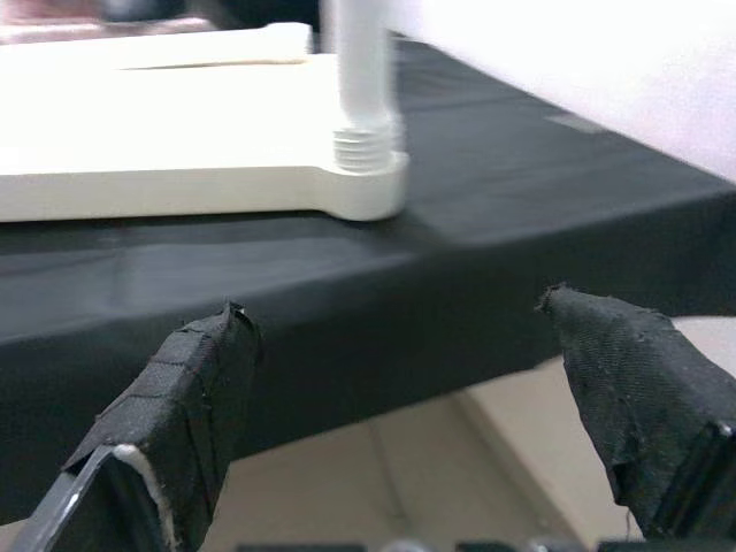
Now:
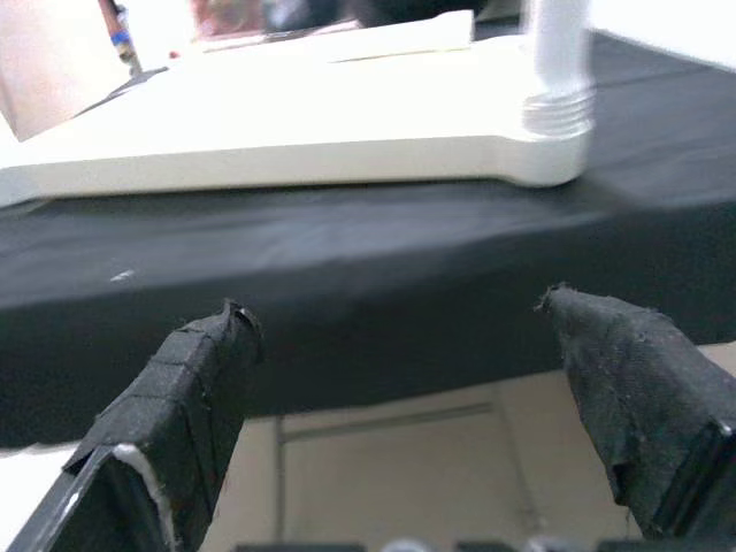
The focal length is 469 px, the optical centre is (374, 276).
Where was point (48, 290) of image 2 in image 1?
out of view
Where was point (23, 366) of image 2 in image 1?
out of view
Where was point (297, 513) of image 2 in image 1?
out of view
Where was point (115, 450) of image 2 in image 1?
on the gripper
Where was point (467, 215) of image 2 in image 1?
[275, 258]
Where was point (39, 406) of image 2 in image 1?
out of view
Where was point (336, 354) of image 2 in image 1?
hidden
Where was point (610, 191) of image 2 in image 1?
[427, 226]
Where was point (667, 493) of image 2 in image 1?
on the gripper
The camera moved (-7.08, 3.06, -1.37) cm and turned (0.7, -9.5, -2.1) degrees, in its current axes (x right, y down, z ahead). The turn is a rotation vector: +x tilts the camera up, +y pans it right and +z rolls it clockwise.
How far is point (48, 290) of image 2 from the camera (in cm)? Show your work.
In image 1: out of view, so can't triangulate
Estimated depth ≈ 27.7 cm
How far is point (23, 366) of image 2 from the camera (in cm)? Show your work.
In image 1: out of view, so can't triangulate
Estimated depth ≈ 27.9 cm
